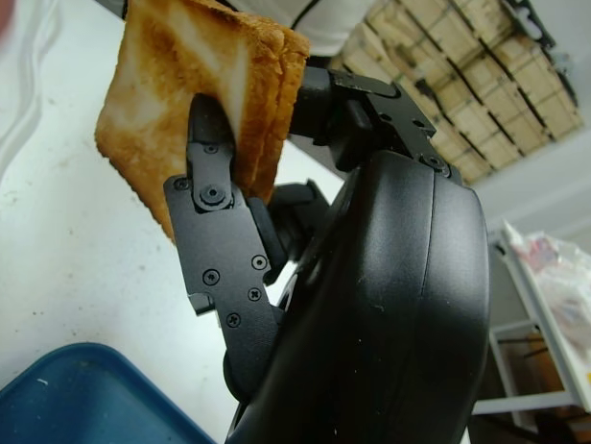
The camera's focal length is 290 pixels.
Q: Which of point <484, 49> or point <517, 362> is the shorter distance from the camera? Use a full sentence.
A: Looking at point <484, 49> and point <517, 362>, what sits nearer the lens is point <517, 362>.
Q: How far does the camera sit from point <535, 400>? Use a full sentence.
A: In camera coordinates, point <535, 400> has a depth of 1.14 m.
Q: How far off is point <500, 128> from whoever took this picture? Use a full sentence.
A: Point <500, 128> lies at roughly 2.88 m from the camera.
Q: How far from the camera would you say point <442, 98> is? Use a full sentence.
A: Point <442, 98> sits 2.83 m from the camera.
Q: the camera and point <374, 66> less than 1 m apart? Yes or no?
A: No
